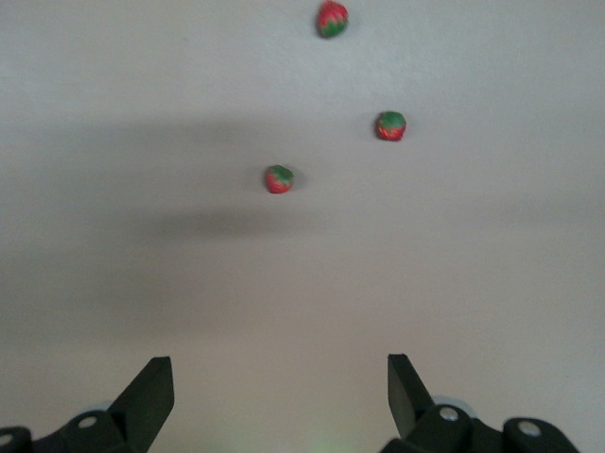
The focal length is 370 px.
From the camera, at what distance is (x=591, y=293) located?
1.702 feet

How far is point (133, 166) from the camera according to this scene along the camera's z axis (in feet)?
1.417

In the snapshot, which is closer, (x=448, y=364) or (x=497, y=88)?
(x=497, y=88)

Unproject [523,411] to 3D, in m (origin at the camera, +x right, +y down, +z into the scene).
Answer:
(0.359, 0.302, 0.596)

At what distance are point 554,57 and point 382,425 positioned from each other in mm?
570

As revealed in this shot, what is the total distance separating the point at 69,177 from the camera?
1.421ft

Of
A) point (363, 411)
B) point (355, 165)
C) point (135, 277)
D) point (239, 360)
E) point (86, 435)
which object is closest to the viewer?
point (86, 435)

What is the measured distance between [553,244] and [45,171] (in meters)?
0.651

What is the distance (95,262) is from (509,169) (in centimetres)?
53.9

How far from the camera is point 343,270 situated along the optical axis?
0.492 m

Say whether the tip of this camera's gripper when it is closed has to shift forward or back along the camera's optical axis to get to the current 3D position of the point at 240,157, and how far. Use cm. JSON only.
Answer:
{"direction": "forward", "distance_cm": 27.0}

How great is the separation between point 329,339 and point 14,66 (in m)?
0.502

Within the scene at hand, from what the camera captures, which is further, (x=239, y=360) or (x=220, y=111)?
(x=239, y=360)

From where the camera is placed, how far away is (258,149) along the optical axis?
1.416ft

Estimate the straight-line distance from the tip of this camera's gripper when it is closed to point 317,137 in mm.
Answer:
314

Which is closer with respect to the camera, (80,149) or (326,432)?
(80,149)

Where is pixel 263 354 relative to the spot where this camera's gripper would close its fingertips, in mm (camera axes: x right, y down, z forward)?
(-50, 126, 371)

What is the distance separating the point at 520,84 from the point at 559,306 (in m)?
0.324

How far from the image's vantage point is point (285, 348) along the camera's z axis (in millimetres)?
533

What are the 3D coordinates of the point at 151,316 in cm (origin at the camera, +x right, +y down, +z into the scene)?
(-21.2, 12.3, 50.5)

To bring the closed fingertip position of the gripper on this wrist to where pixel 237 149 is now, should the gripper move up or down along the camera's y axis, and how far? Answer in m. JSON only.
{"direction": "up", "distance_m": 0.152}

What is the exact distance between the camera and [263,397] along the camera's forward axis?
22.15 inches

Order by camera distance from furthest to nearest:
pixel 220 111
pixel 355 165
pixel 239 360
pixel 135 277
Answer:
pixel 239 360 → pixel 135 277 → pixel 355 165 → pixel 220 111

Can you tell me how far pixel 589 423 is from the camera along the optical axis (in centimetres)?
61.1

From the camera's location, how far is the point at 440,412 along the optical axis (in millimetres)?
104

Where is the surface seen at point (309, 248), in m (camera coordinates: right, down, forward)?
(0.006, 0.027, 0.479)

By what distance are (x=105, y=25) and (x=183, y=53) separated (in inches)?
3.25
